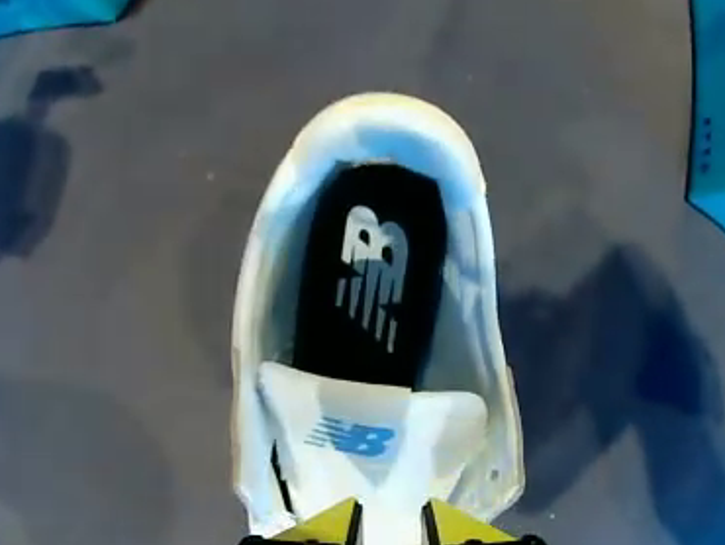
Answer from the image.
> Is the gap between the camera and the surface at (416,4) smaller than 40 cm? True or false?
true
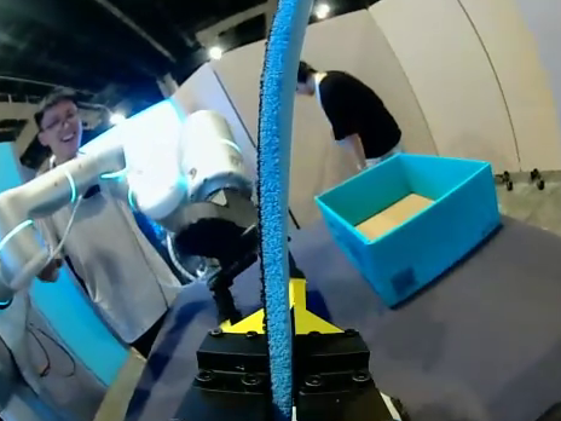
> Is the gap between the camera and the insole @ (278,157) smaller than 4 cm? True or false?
false
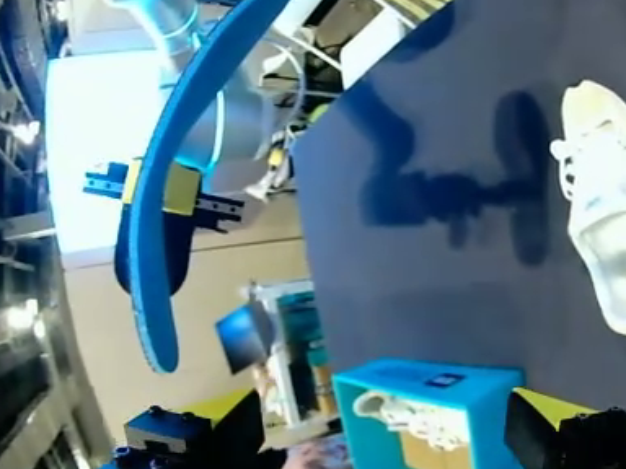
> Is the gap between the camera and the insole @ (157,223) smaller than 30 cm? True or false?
true
